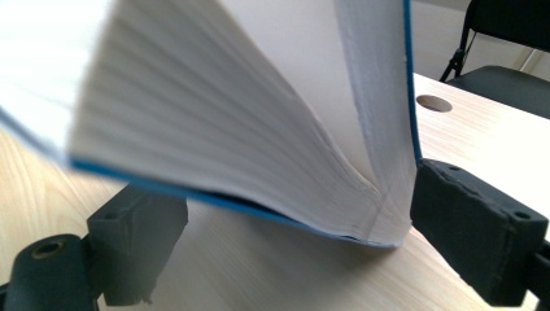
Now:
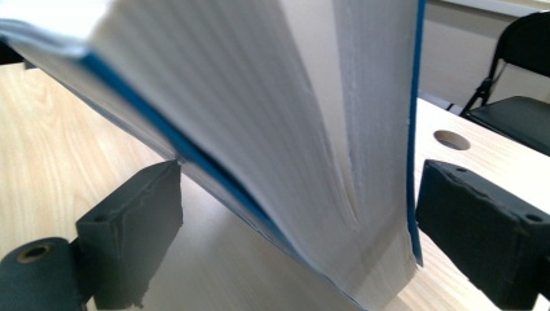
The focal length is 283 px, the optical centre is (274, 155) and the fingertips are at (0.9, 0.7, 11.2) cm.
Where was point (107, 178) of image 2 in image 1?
[92, 185]
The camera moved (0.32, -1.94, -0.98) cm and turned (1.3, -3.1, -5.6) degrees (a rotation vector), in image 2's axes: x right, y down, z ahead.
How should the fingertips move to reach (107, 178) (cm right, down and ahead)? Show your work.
In image 1: (92, 185)
Lens distortion: small
Without the rotation = (92, 185) rotated by (-1.3, 3.1, 5.6) degrees = (110, 174)
Shift in y = 174 - 178 = -4 px, too small to triangulate
Depth by eye ≈ 29.1 cm
Right of the camera ≈ -17.4 cm
Down from the camera ≈ 2.4 cm
From the fingertips = (right, down, depth) - fingertips = (-17.4, 2.4, 29.1) - (0.9, 0.7, 11.2) = (-18.3, 1.7, 17.9) cm
Would the fingertips close on that exact spot? no
